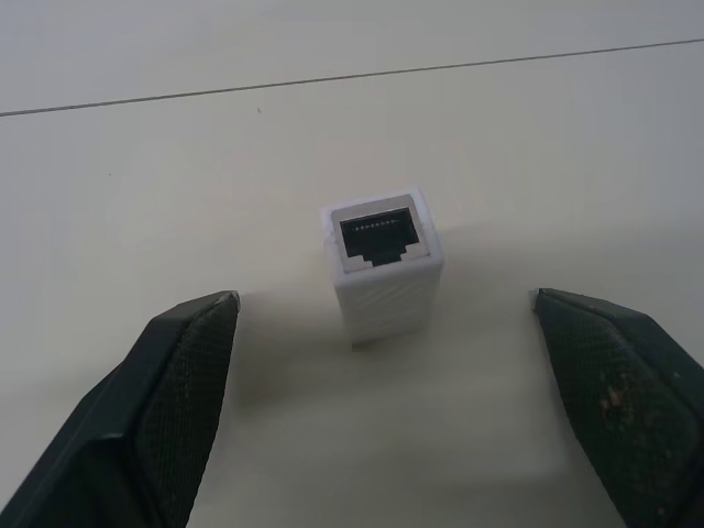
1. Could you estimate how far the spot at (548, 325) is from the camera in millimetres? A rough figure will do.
93 mm.
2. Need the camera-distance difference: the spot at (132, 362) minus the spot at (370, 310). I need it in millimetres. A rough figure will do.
-25 mm.
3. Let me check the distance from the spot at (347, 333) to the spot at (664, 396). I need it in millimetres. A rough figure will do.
62 mm.
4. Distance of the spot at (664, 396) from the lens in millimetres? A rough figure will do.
59 mm.
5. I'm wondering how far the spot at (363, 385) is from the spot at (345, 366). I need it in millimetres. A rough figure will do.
6 mm.
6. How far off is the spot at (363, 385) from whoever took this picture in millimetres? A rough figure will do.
97 mm.
